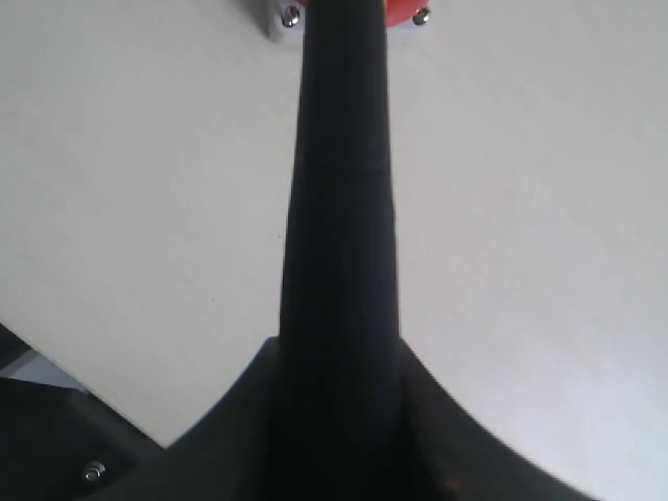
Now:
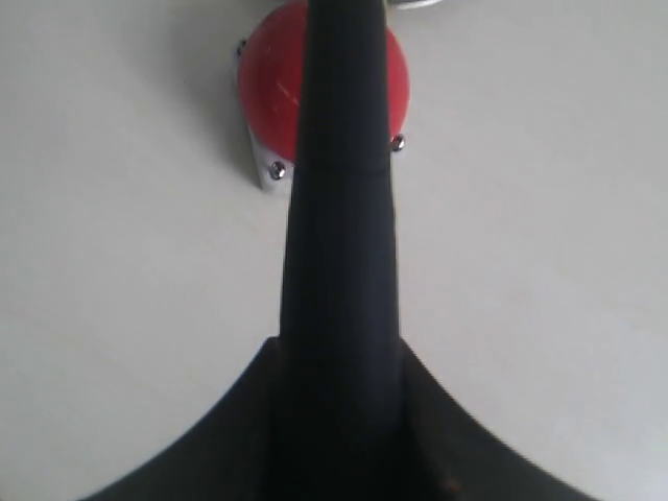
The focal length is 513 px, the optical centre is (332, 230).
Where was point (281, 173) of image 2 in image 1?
[294, 20]
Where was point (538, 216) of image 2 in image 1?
[538, 124]
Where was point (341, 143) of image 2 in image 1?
moved
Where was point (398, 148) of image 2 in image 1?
[423, 21]
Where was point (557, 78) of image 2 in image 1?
out of view
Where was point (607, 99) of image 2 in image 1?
[637, 18]
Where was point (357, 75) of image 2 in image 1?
moved
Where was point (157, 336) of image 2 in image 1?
[135, 165]
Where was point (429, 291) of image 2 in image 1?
[416, 177]
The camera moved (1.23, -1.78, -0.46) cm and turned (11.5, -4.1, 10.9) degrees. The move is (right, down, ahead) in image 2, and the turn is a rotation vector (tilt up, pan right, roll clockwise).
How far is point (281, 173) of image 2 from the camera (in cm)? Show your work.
Same point in image 1: (294, 20)
Lens distortion: small
With the camera's turn undone = (294, 20) rotated by (-11.5, 4.1, -10.9) degrees = (305, 139)
Shift in y = 139 - 173 = -34 px
Pixels from centre = 139 - 230 = -91 px
Depth = (focal length × move down - pixels from centre × move ahead) / shift = (513 × (-1.78) - (-91) × (-0.46)) / (-34) = (-913.14 - 41.86) / (-34) = -955 / (-34) = 28.1 cm
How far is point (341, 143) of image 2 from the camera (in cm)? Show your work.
Same point in image 1: it moved, so can't triangulate
Depth ≈ 9.6 cm
